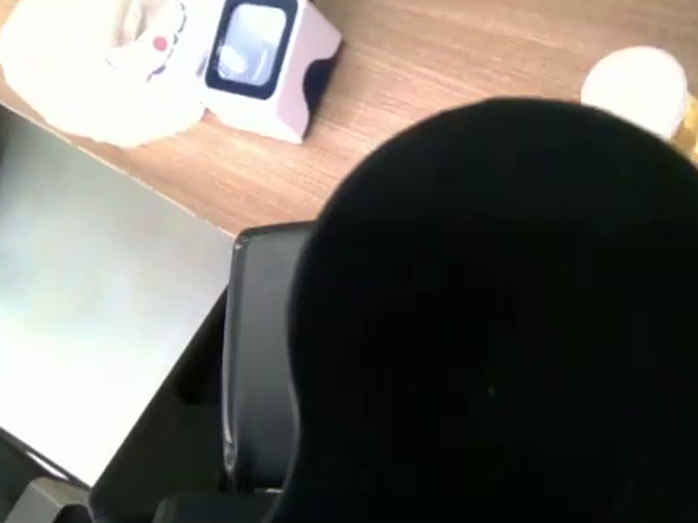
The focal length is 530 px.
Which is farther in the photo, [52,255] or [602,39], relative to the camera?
[52,255]

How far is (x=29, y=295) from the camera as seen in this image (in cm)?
176.1

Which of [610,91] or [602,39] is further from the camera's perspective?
[602,39]

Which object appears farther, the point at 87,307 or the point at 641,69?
the point at 87,307

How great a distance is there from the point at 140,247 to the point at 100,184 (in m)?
0.304

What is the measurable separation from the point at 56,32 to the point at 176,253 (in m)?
0.971

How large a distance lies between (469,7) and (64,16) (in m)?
0.455

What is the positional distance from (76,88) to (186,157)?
0.121 metres

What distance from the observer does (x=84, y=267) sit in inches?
66.38

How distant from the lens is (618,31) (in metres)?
0.381

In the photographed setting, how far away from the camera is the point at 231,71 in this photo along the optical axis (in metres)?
0.470

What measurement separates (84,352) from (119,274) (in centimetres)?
25.4

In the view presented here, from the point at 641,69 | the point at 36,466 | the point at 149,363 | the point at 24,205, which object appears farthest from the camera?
the point at 24,205

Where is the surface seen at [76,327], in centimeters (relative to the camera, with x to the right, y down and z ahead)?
(-82.4, 20.0, 164.0)

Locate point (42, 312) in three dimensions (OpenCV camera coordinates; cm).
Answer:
(-96.6, 16.3, 171.8)

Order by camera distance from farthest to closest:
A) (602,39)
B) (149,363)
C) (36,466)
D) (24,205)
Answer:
(24,205) > (149,363) > (36,466) > (602,39)

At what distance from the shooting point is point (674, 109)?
0.190 meters

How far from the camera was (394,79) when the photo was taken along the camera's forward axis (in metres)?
0.462

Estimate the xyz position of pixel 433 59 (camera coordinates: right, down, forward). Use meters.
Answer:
(0.073, -0.174, 0.448)

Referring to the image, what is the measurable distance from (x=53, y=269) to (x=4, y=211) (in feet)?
1.231

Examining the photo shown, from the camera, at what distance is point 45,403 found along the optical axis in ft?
5.312

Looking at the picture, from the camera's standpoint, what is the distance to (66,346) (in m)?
1.639

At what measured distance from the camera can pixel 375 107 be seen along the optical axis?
18.30 inches
